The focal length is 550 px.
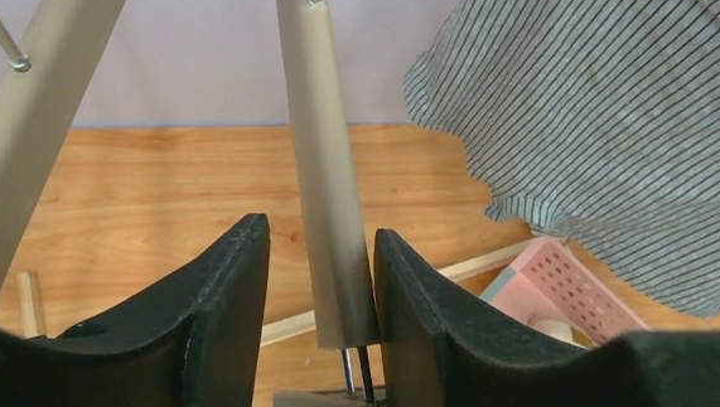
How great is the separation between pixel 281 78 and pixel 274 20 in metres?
0.09

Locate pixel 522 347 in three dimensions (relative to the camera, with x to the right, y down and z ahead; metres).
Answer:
(0.021, 0.018, 0.073)

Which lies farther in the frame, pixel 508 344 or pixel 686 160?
pixel 686 160

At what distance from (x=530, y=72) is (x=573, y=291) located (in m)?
0.34

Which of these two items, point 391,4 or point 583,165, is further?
point 391,4

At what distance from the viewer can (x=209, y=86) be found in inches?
23.62

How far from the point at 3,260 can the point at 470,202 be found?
0.63 meters

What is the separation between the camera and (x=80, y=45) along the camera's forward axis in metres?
0.14

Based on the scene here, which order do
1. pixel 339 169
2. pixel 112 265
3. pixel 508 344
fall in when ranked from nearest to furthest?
pixel 508 344
pixel 339 169
pixel 112 265

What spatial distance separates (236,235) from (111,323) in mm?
54

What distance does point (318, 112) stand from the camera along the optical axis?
5.84 inches

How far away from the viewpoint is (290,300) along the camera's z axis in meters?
0.61

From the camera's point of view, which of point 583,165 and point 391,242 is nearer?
point 391,242

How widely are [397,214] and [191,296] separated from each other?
59.1 centimetres

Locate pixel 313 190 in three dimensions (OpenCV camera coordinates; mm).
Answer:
(-13, -4, 147)

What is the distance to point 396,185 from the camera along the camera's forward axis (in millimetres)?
696

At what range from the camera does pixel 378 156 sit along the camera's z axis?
0.71 metres

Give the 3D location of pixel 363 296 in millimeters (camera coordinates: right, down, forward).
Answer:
(1, 23, 138)

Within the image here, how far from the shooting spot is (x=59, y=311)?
0.55 m

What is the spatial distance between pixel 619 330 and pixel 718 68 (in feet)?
1.28

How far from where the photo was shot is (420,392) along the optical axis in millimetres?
87

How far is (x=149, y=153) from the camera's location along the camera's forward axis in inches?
25.16

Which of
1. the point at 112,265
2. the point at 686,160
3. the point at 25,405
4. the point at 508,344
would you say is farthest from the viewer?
the point at 112,265
